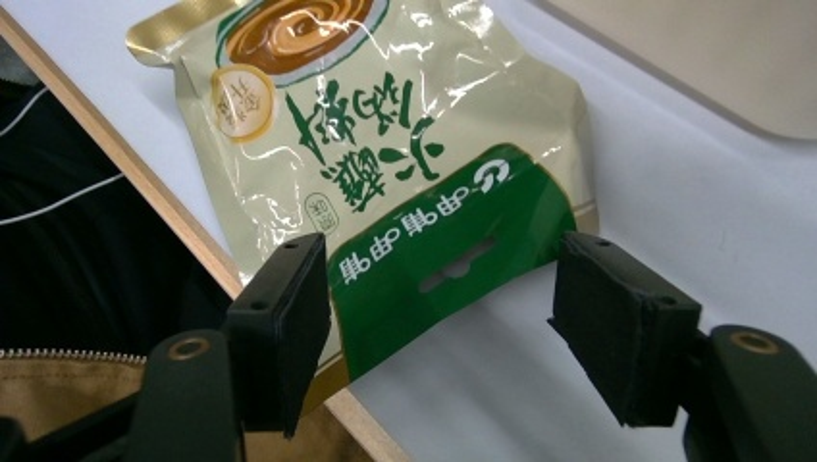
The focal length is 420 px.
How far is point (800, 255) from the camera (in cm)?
12.2
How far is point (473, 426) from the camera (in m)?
0.127
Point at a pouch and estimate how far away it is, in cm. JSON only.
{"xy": [386, 164], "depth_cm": 15.5}
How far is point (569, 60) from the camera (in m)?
0.152
